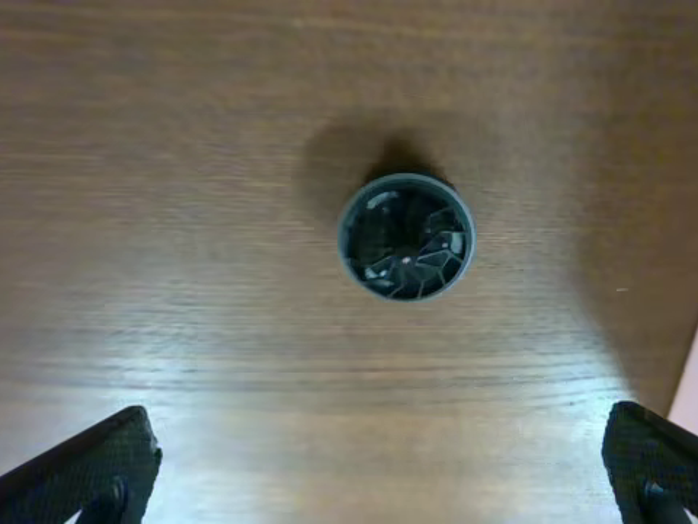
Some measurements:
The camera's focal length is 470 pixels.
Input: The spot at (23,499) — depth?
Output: About 6.5 cm.
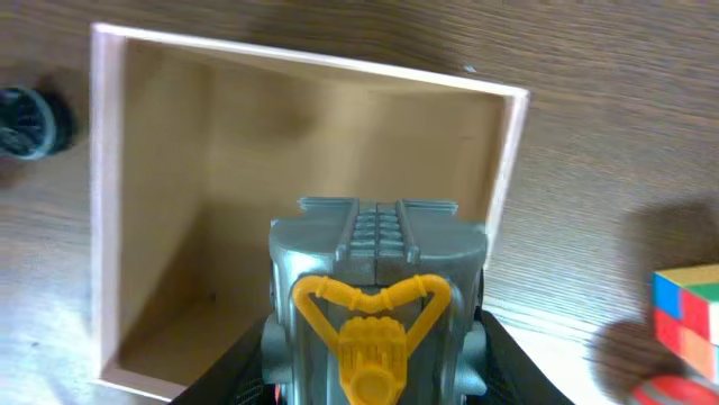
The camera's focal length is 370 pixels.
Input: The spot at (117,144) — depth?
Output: About 17.8 cm.
